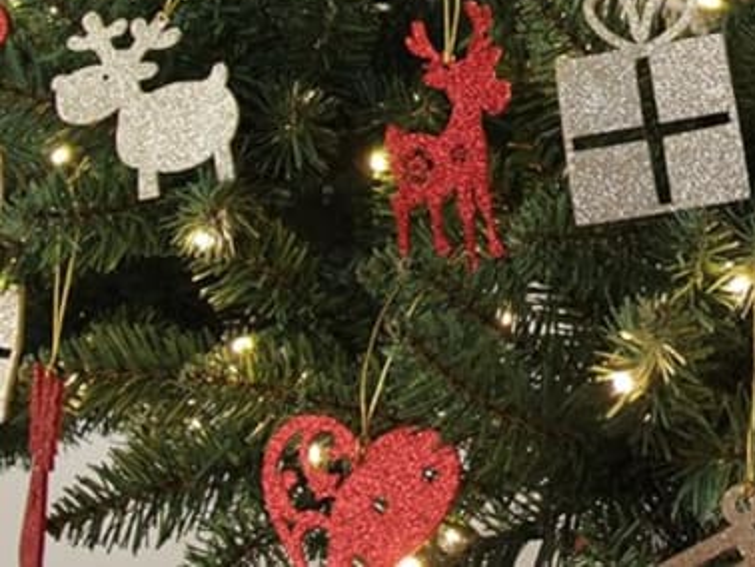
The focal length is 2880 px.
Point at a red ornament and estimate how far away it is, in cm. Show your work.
Location: (454, 144)
Edge pixels: (438, 252), (470, 0)
Apparent size = sqrt((470 - 438)**2 + (252 - 0)**2) = 254 px
Actual size ~ 10.9 cm
Distance = focal length * actual size / apparent size = 2880 * 10.9 / 254 = 123.6 cm
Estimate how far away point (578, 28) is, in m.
1.234
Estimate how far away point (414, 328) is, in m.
1.162
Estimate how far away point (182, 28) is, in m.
1.335
